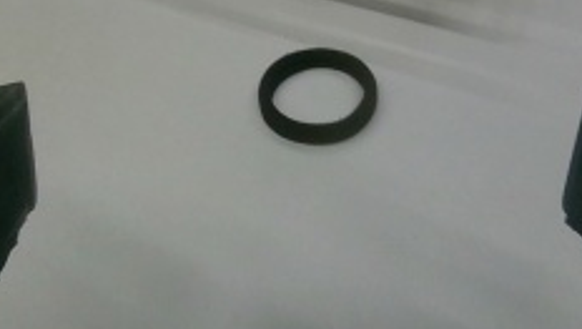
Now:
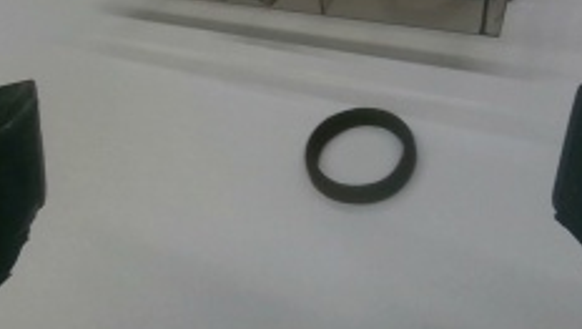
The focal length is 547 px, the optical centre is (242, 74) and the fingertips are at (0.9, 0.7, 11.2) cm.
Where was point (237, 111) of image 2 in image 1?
[189, 40]
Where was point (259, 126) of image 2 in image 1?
[212, 57]
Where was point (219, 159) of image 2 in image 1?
[165, 86]
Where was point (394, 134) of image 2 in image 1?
[354, 79]
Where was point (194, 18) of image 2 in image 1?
out of view
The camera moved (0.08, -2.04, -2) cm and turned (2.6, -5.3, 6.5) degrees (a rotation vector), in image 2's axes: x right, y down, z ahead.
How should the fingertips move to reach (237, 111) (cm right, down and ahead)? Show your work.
Match in image 1: (189, 40)
Lens distortion: small
Without the rotation = (189, 40) rotated by (-2.6, 5.3, -6.5) degrees = (238, 68)
Disparity in y = 68 - 111 = -43 px
Pixels from centre = 68 - 74 = -6 px
Depth = (focal length × move down - pixels from centre × move ahead) / disparity = (547 × (-2.04) - (-6) × (-2)) / (-43) = (-1115.88 - 12) / (-43) = -1127.88 / (-43) = 26.2 cm
Right of the camera = (x - centre x) × depth / focal length = (237 - 242) × 26.2 / 547 = -0.2 cm
Down from the camera = (y - centre y) × depth / focal length = (111 - 74) × 26.2 / 547 = 1.8 cm
From the fingertips = (right, down, depth) - fingertips = (-0.2, 1.8, 26.2) - (0.9, 0.7, 11.2) = (-1.1, 1.1, 15.0) cm
Between the fingers? no
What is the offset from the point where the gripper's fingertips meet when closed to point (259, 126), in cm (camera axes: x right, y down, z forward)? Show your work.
Match in image 1: (212, 57)
Lens distortion: small
Without the rotation = (212, 57) rotated by (-2.6, 5.3, -6.5) degrees = (262, 82)
Disparity in y = 82 - 126 = -44 px
Pixels from centre = 82 - 74 = 8 px
Depth = (focal length × move down - pixels from centre × move ahead) / disparity = (547 × (-2.04) - 8 × (-2)) / (-44) = (-1115.88 - (-16)) / (-44) = -1099.88 / (-44) = 25.0 cm
Right of the camera = (x - centre x) × depth / focal length = (259 - 242) × 25.0 / 547 = 0.8 cm
Down from the camera = (y - centre y) × depth / focal length = (126 - 74) × 25.0 / 547 = 2.4 cm
From the fingertips = (right, down, depth) - fingertips = (0.8, 2.4, 25.0) - (0.9, 0.7, 11.2) = (-0.1, 1.7, 13.8) cm
Between the fingers? no
